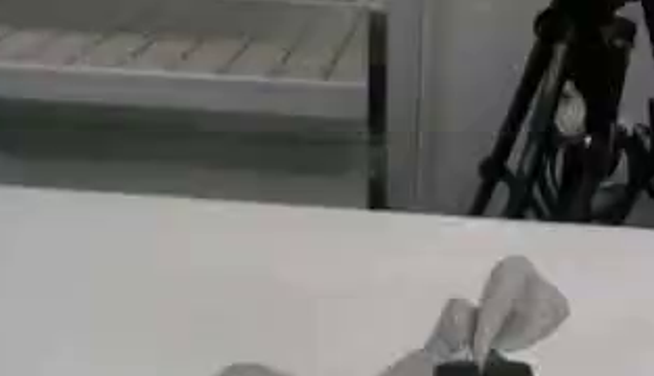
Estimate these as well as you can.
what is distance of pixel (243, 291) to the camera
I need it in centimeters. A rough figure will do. It's 33 cm away.
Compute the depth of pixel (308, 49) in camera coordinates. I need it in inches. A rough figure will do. About 36 in.
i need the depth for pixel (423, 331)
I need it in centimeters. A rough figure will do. That's 30 cm.
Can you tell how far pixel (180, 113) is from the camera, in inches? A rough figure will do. Looks like 47 in.
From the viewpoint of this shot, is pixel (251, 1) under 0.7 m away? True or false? False
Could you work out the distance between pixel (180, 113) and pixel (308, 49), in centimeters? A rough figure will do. 37 cm
